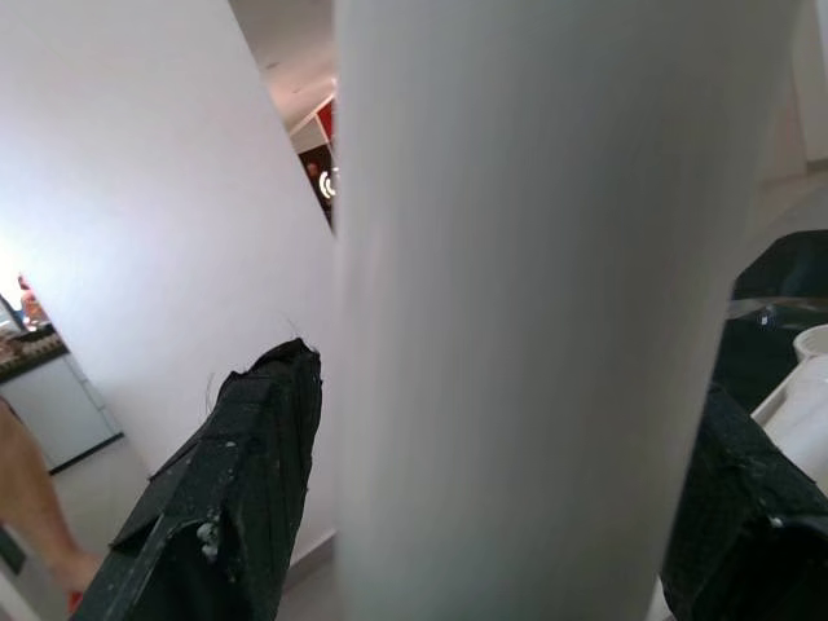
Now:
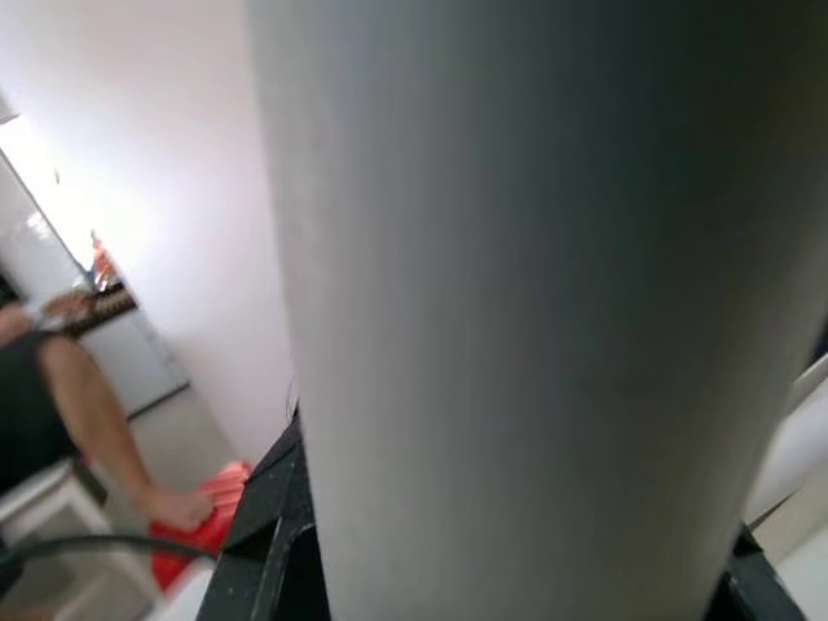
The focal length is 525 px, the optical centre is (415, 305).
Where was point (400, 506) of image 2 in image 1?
out of view
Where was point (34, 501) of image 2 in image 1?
out of view
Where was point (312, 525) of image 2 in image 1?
on the gripper
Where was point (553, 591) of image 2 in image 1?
out of view
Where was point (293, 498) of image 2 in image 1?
on the gripper
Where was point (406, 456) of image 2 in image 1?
out of view
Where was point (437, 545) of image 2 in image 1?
out of view
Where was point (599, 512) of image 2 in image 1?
out of view
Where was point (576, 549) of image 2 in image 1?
out of view
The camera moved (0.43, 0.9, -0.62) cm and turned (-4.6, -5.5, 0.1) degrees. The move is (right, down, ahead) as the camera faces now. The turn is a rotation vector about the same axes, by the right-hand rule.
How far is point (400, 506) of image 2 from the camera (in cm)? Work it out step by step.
Match in image 1: out of view, so can't triangulate
Estimated depth ≈ 6.3 cm
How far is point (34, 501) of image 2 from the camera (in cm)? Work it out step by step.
Match in image 1: out of view, so can't triangulate
Estimated depth ≈ 103.4 cm
